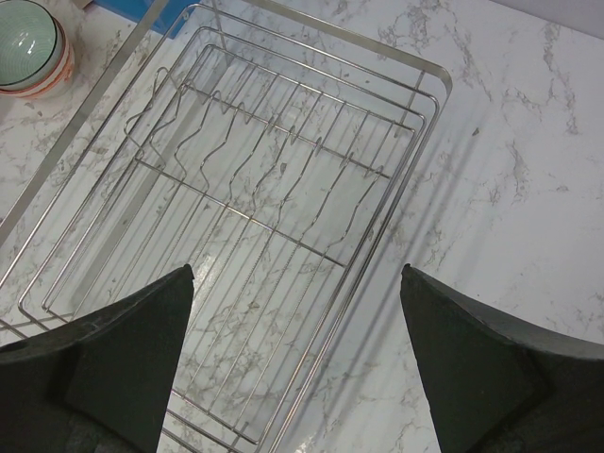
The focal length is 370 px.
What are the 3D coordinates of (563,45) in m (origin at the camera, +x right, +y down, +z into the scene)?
(0.319, -0.220, 0.442)

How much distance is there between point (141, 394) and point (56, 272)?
413 millimetres

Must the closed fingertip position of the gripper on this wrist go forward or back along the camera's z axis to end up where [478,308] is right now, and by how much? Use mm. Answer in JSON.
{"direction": "back", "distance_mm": 48}

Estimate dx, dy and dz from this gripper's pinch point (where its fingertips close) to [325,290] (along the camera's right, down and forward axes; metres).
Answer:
(0.029, 0.048, 0.253)

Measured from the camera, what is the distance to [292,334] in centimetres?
39.5

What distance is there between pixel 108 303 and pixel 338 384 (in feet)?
0.897

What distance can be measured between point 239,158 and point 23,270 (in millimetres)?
293

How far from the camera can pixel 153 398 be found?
11.1 centimetres

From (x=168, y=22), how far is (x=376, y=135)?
0.307m

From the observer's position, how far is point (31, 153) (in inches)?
18.62

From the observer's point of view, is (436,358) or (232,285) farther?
(232,285)

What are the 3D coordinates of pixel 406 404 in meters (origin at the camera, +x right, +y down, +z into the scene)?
(0.107, 0.179, 0.370)

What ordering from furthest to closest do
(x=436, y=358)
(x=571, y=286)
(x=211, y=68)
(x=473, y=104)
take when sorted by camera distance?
(x=211, y=68)
(x=473, y=104)
(x=571, y=286)
(x=436, y=358)

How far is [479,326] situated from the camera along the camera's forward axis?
0.289ft

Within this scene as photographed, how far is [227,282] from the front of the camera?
0.413m

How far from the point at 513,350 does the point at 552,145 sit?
438 millimetres

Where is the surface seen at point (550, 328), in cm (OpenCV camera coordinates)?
(25.6, 10.4, 37.4)

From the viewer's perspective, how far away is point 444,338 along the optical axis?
10.7 cm

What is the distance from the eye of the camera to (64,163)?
46.5 centimetres

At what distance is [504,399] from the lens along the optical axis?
7.6 centimetres

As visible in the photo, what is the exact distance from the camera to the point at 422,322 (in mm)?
126

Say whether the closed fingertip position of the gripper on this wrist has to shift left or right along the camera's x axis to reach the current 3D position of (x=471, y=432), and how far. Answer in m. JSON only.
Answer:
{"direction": "right", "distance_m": 0.044}

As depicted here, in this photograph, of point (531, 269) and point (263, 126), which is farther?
point (263, 126)

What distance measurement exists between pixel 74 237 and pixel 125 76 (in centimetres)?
22.0

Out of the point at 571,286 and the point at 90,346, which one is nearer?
the point at 90,346

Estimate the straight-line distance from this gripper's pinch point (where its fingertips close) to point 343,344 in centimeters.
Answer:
26.5

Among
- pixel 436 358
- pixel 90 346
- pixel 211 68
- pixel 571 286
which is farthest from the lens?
pixel 211 68
